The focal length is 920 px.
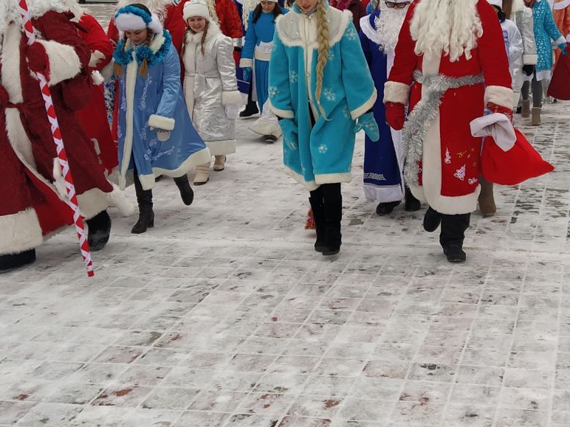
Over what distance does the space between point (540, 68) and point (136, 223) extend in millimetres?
5601

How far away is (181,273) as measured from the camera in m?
6.00

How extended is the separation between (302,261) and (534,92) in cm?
567

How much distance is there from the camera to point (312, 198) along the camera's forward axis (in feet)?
19.9

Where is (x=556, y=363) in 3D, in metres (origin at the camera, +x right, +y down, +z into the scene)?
(1.31, 0.72, 4.36)

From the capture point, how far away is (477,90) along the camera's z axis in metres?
5.66

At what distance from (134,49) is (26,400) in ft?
11.1

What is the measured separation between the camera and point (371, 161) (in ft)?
22.9

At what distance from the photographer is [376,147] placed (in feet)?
22.5

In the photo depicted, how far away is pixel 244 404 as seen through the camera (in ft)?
13.7

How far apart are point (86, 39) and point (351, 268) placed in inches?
95.6

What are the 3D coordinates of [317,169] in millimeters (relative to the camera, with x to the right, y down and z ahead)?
(212, -283, 5924)

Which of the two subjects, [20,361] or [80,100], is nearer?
[20,361]

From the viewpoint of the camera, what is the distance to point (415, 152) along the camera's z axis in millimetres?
5917

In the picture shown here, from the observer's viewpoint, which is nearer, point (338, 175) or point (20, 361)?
point (20, 361)

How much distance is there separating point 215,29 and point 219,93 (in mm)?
611

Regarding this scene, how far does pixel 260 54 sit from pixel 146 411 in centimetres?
655

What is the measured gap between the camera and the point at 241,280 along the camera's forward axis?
18.9 feet

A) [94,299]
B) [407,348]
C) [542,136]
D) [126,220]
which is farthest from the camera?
[542,136]

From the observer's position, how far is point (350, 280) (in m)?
5.67

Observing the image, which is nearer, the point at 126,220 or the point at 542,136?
the point at 126,220

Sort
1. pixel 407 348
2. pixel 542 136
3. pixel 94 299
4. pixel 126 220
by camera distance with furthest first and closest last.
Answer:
pixel 542 136, pixel 126 220, pixel 94 299, pixel 407 348

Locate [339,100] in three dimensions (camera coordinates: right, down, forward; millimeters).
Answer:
(354, -735, 5920)
